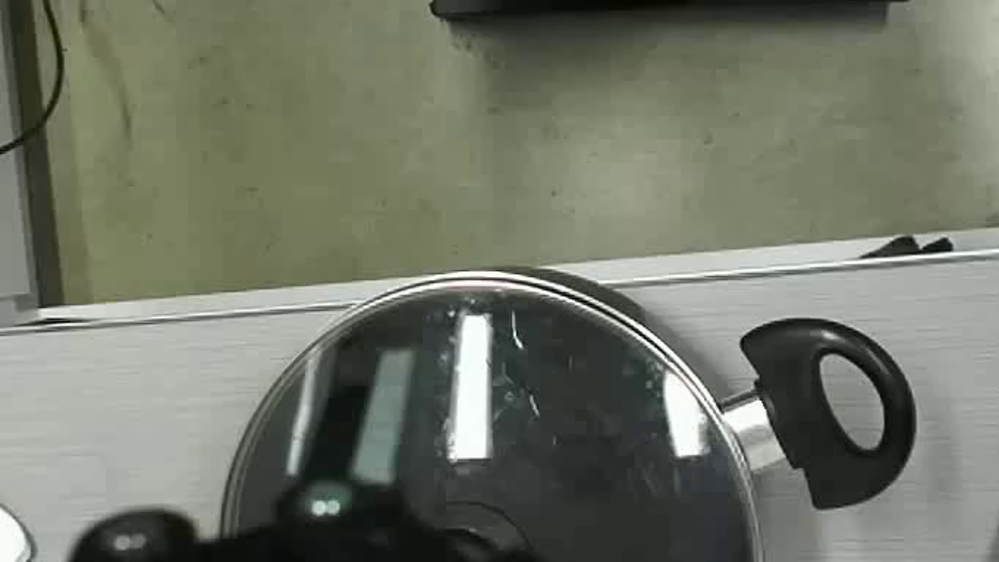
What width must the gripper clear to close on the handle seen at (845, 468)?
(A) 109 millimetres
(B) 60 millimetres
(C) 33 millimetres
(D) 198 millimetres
B
